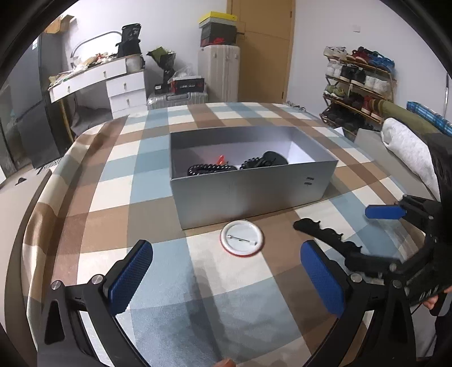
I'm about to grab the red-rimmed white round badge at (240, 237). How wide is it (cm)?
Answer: 4.2 cm
